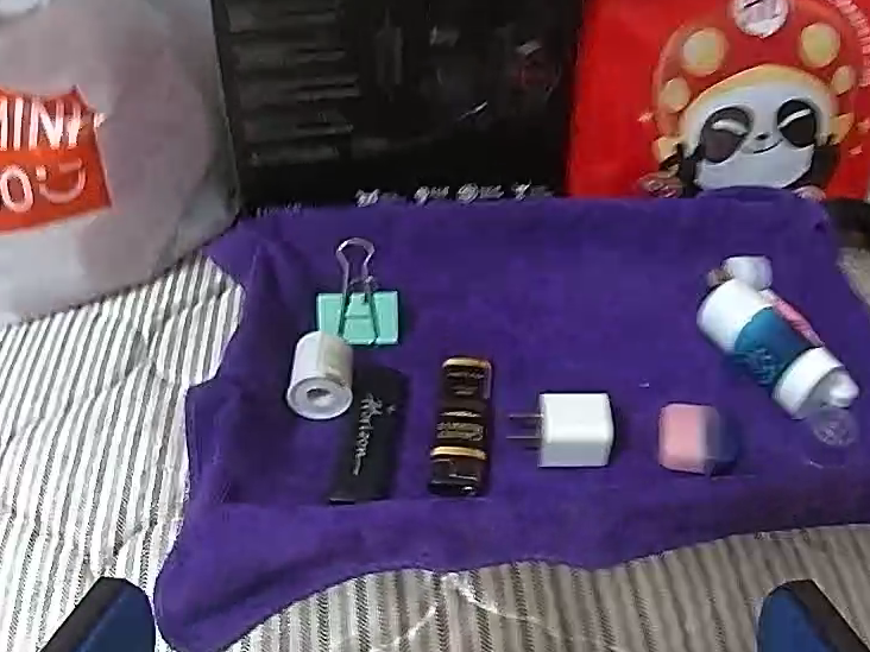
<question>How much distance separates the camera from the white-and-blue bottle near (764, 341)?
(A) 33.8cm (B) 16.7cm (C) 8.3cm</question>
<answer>A</answer>
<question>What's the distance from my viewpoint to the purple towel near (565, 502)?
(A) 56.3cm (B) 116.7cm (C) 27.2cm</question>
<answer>C</answer>
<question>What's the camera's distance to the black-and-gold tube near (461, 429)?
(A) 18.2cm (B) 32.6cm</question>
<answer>B</answer>
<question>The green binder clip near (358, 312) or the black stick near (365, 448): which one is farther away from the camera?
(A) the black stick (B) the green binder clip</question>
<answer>B</answer>
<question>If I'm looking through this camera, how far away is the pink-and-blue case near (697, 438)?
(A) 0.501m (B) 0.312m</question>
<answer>B</answer>
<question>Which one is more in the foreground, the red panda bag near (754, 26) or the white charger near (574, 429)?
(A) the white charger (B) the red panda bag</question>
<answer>A</answer>
